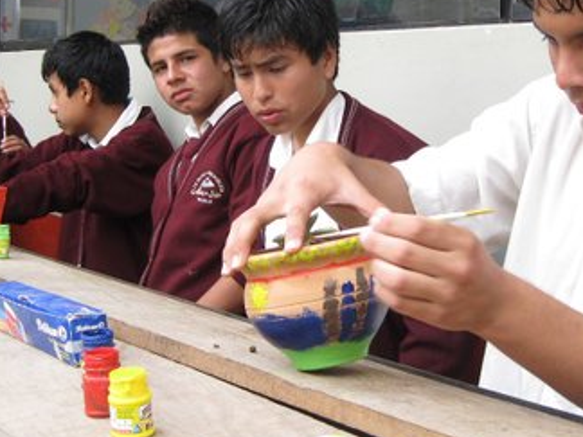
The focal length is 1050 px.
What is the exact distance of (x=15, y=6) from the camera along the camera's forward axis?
5.22 meters

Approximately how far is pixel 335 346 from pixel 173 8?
1754 mm

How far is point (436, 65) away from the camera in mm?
2778

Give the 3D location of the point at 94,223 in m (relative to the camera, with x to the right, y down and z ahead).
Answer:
(-0.60, 0.02, 3.21)

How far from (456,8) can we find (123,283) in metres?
1.28

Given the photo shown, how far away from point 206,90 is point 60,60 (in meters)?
0.70

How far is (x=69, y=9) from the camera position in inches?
184

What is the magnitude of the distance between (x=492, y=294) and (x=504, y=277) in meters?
0.02

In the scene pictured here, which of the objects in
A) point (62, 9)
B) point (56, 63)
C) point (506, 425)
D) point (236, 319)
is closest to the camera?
point (506, 425)

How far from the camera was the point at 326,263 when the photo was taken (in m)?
1.20

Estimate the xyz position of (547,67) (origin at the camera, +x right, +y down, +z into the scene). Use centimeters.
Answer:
(60, -35, 245)

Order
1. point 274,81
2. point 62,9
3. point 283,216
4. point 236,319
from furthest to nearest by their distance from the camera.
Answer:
1. point 62,9
2. point 274,81
3. point 236,319
4. point 283,216

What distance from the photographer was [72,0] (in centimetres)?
465

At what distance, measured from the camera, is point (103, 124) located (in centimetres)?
340

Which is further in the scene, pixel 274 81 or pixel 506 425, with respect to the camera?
pixel 274 81

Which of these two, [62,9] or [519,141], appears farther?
[62,9]

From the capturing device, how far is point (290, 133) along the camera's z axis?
7.24 feet

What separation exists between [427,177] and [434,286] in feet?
2.01

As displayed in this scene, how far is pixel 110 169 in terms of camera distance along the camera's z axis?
120 inches

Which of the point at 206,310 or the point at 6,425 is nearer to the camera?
the point at 6,425

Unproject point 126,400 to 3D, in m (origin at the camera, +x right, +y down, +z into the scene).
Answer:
(-0.18, 0.20, 1.14)

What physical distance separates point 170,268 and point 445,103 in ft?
2.73

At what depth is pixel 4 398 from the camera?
4.33ft
